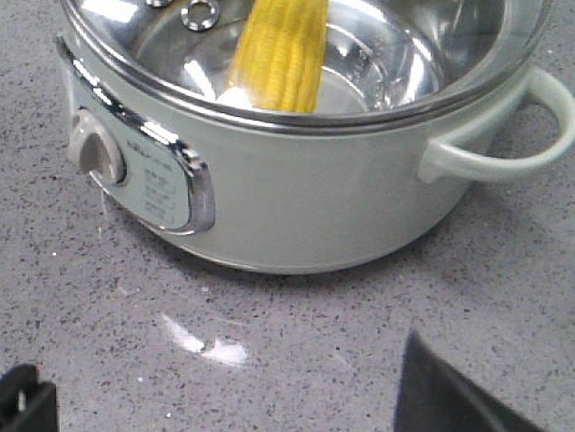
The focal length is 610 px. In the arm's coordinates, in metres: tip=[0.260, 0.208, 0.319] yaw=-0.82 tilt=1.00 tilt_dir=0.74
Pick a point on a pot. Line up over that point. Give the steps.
Pot: at (253, 188)
Spot straight below the gripper: below the image
Error right in the image: about 0.016 m
Error up in the image: about 0.131 m
Image right, in the arm's axes = (cos(yaw), sin(yaw)) = (cos(-0.82), sin(-0.82)) = (0.682, -0.731)
Image up, in the arm's axes = (-sin(yaw), cos(yaw)) = (0.731, 0.682)
Move = error right * image right + error up * image up = 0.016 * (0.682, -0.731) + 0.131 * (0.731, 0.682) = (0.107, 0.078) m
Target = tip + move = (0.260, 0.208) + (0.107, 0.078) = (0.367, 0.286) m
Length of the move = sqrt(0.107^2 + 0.078^2) = 0.132 m
Lined up before moving (within 0.02 m)? 0.132 >= 0.02, so no
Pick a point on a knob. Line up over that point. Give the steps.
Knob: at (95, 151)
Spot straight below the gripper: below the image
Error right in the image: about -0.058 m
Error up in the image: about 0.166 m
Image right, in the arm's axes = (cos(yaw), sin(yaw)) = (cos(-0.82), sin(-0.82)) = (0.682, -0.731)
Image up, in the arm's axes = (-sin(yaw), cos(yaw)) = (0.731, 0.682)
Move = error right * image right + error up * image up = -0.058 * (0.682, -0.731) + 0.166 * (0.731, 0.682) = (0.082, 0.156) m
Target = tip + move = (0.260, 0.208) + (0.082, 0.156) = (0.342, 0.364) m
Length of the move = sqrt(0.082^2 + 0.156^2) = 0.176 m
Lined up before moving (within 0.02 m)? 0.176 >= 0.02, so no
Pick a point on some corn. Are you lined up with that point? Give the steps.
Corn: at (278, 60)
Spot straight below the gripper: below the image
Error right in the image: about 0.034 m
Error up in the image: about 0.218 m
Image right, in the arm's axes = (cos(yaw), sin(yaw)) = (cos(-0.82), sin(-0.82)) = (0.682, -0.731)
Image up, in the arm's axes = (-sin(yaw), cos(yaw)) = (0.731, 0.682)
Move = error right * image right + error up * image up = 0.034 * (0.682, -0.731) + 0.218 * (0.731, 0.682) = (0.183, 0.124) m
Target = tip + move = (0.260, 0.208) + (0.183, 0.124) = (0.443, 0.332) m
Length of the move = sqrt(0.183^2 + 0.124^2) = 0.221 m
Lined up (within 0.02 m)? 0.221 >= 0.02, so no
